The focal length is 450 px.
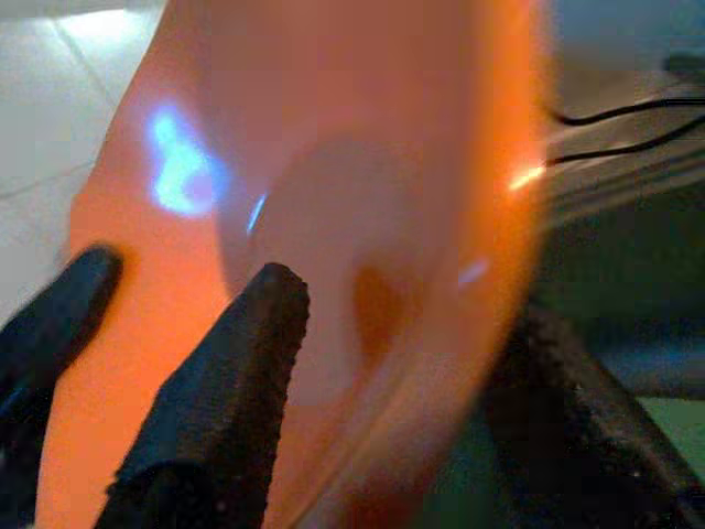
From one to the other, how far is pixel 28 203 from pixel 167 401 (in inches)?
35.89

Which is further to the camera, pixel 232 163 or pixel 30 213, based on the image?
pixel 30 213

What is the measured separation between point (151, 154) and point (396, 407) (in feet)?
0.609

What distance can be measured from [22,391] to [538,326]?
0.614 feet

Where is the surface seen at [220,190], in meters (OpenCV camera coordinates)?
(-0.060, -0.031, 0.199)

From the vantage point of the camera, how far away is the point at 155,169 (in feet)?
0.673

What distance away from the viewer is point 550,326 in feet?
0.233

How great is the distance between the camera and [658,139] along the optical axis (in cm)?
37.8

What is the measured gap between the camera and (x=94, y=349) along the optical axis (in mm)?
185

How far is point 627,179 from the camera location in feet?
1.211

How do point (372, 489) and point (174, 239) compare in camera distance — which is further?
point (174, 239)

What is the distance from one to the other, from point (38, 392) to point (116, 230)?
0.245 ft

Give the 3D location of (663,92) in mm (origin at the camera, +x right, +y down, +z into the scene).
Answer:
(257, -138, 364)

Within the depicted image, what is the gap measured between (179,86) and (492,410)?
0.190 metres

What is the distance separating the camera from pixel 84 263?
19.4cm

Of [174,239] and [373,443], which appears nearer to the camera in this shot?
[373,443]

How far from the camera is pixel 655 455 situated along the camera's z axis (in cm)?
5.7

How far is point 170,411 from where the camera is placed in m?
0.060

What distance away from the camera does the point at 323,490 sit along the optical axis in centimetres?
6.9

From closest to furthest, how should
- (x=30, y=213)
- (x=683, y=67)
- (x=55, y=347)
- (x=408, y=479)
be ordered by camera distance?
(x=408, y=479)
(x=55, y=347)
(x=683, y=67)
(x=30, y=213)

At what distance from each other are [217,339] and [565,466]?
0.056 meters

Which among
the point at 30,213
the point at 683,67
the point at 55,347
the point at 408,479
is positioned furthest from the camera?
the point at 30,213

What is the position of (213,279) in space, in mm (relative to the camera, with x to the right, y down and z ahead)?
(-62, 9, 194)
